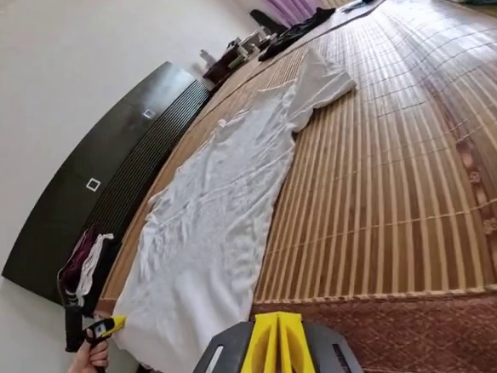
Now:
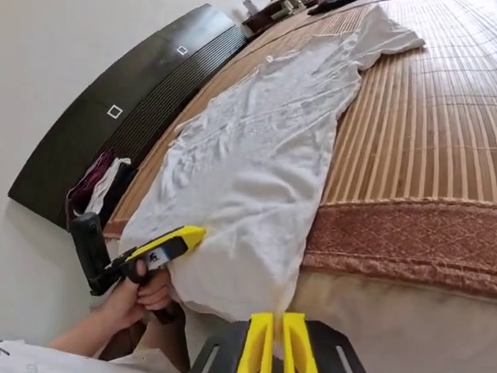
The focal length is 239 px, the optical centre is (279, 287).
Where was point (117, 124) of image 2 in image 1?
[96, 197]
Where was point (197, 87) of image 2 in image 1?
[169, 149]
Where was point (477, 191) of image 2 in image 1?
[392, 280]
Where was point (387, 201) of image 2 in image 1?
[311, 301]
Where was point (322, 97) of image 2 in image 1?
[262, 172]
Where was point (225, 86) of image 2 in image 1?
[189, 152]
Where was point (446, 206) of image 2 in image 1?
[359, 305]
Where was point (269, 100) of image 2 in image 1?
[221, 175]
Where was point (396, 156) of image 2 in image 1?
[319, 245]
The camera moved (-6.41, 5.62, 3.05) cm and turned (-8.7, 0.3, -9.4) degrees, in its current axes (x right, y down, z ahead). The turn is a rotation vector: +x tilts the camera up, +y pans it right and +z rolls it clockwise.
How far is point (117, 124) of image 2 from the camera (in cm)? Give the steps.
In image 1: (96, 197)
Lens distortion: too large to triangulate
Depth by eye ≈ 113.7 cm
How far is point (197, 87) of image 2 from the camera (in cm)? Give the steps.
In image 1: (169, 149)
Lens distortion: too large to triangulate
Depth by eye ≈ 140.5 cm
